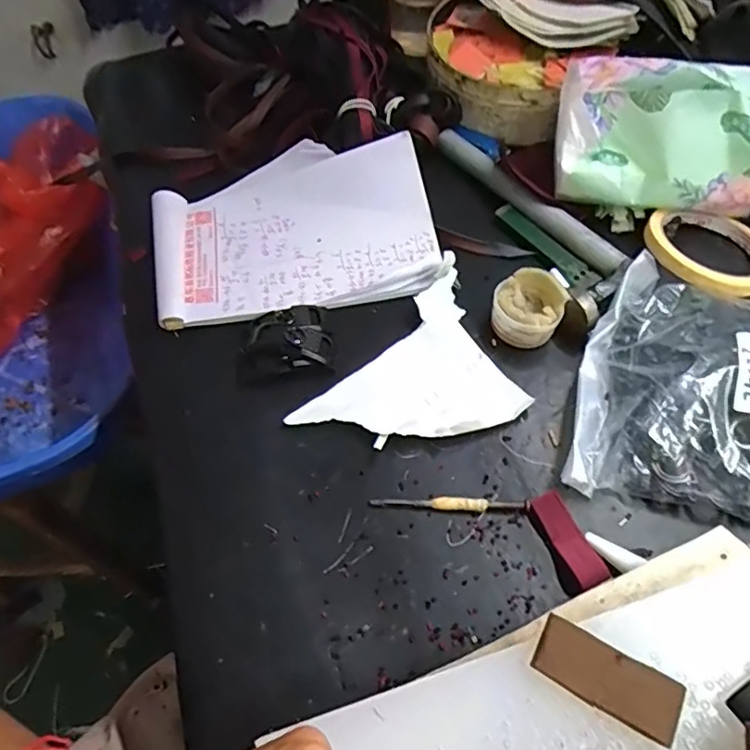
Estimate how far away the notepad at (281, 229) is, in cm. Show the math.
Edge pixels: (154, 249), (431, 210)
Physical size ≈ 21.9 cm
Size in pixels = √((431 - 154)² + (249 - 210)²) = 280 px
Focal length ≈ 570 px
Depth = focal length · physical size / size in pixels = 570 · 21.9 / 280 = 44.6 cm
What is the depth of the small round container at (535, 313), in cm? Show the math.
Edge pixels: (531, 267), (531, 349)
Physical size ≈ 5.7 cm
Size in pixels = 349 - 267 = 82 px
Depth = focal length · physical size / size in pixels = 570 · 5.7 / 82 = 39.6 cm
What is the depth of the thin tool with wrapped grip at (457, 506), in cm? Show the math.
Edge pixels: (371, 499), (528, 509)
Physical size ≈ 9.5 cm
Size in pixels = √((528 - 371)² + (509 - 499)²) = 157 px
Depth = focal length · physical size / size in pixels = 570 · 9.5 / 157 = 34.5 cm
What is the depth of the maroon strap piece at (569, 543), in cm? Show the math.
Edge pixels: (543, 493), (591, 588)
Physical size ≈ 6.1 cm
Size in pixels = √((591 - 543)² + (588 - 493)²) = 106 px
Depth = focal length · physical size / size in pixels = 570 · 6.1 / 106 = 32.8 cm
